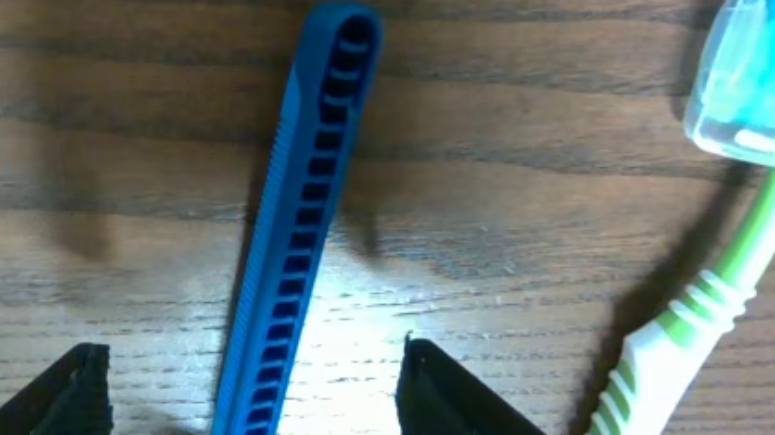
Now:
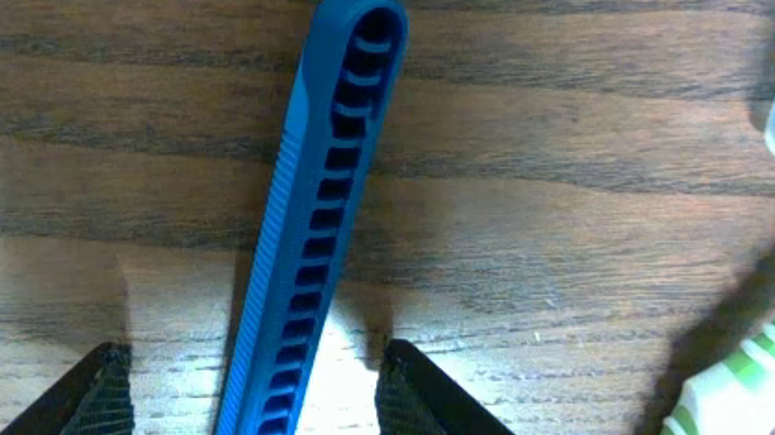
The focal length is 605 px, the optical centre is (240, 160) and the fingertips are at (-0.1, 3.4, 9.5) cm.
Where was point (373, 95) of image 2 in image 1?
[354, 87]
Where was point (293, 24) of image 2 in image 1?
[287, 30]
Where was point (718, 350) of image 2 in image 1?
[651, 311]
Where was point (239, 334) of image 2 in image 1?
[241, 294]
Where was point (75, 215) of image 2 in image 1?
[100, 192]
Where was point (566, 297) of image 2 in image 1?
[522, 264]
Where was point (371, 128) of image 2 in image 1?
[353, 115]
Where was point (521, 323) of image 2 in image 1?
[484, 287]
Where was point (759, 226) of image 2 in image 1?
[683, 203]
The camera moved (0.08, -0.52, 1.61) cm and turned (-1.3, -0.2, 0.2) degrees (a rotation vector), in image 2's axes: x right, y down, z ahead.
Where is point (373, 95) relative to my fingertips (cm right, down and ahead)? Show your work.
In image 1: (354, 87)
Lens distortion: small
Without the rotation = (354, 87) rotated by (1.3, 0.2, -0.2) degrees = (356, 73)
Parallax in y = 73 − 95 = -22 px
Pixels from centre = 73 − 160 = -87 px
Depth = (focal length × move down − pixels from centre × move ahead) / parallax = (605 × (-0.52) − (-87) × 1.61) / (-22) = (-314.6 − (-140.07)) / (-22) = -174.53 / (-22) = 7.9 cm
Right of the camera = (x − centre x) × depth / focal length = (373 − 240) × 7.9 / 605 = 1.7 cm
Down from the camera = (y − centre y) × depth / focal length = (95 − 160) × 7.9 / 605 = -0.8 cm
From the fingertips = (right, down, depth) − fingertips = (1.7, -0.8, 7.9) − (-0.1, 3.4, 9.5) = (1.8, -4.2, -1.6) cm
If I closed now, would that point be between the fingertips? no
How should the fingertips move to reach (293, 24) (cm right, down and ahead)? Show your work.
In image 1: (287, 30)
Lens distortion: small
Without the rotation = (287, 30) rotated by (1.3, 0.2, -0.2) degrees = (289, 15)
Parallax in y = 15 − 24 = -9 px, too small to triangulate
Depth ≈ 8.5 cm
Right of the camera = (x − centre x) × depth / focal length = (293 − 240) × 8.5 / 605 = 0.7 cm
Down from the camera = (y − centre y) × depth / focal length = (24 − 160) × 8.5 / 605 = -1.9 cm
From the fingertips = (right, down, depth) − fingertips = (0.7, -1.9, 8.5) − (-0.1, 3.4, 9.5) = (0.8, -5.3, -1.0) cm
If I closed now, would that point be between the fingertips? no
